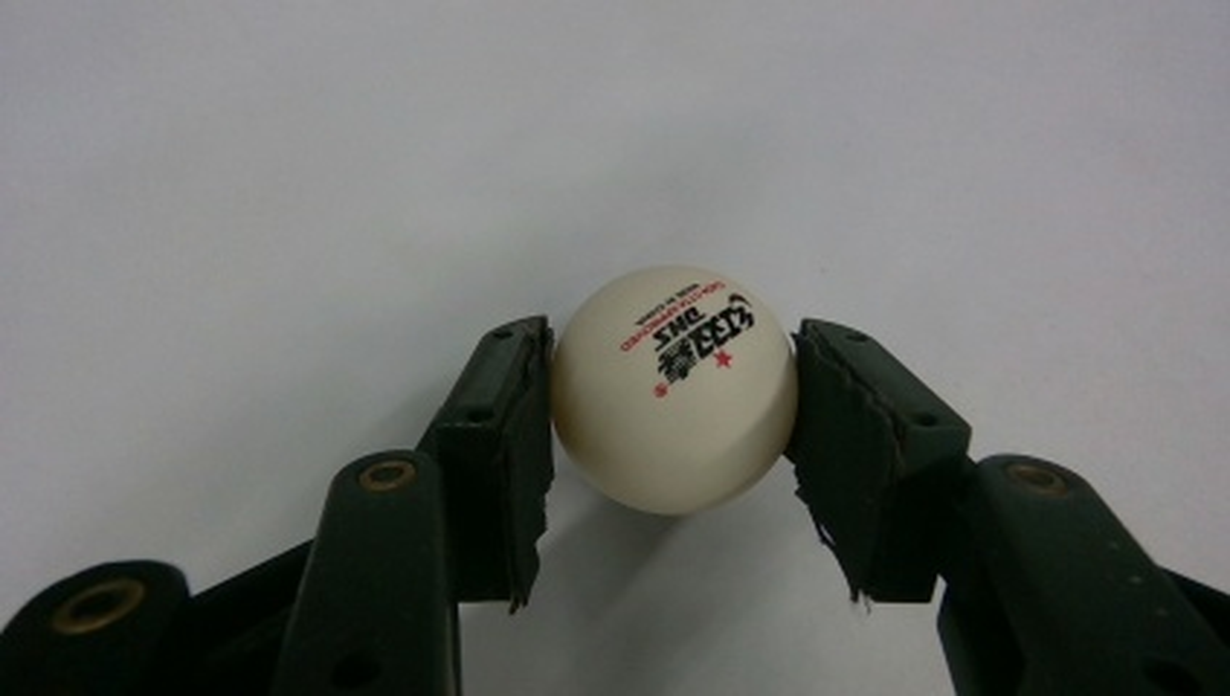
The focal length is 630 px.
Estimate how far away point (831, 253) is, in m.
0.15
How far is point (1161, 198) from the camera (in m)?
0.16
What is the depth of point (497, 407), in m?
0.07
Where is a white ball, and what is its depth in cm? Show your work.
Location: (671, 369)
Edges: (552, 390), (796, 390)
Size in pixels = 796 − 552 = 244 px
Physical size ≈ 3.3 cm
Distance = focal length × physical size / size in pixels = 630 × 3.3 / 244 = 8.5 cm
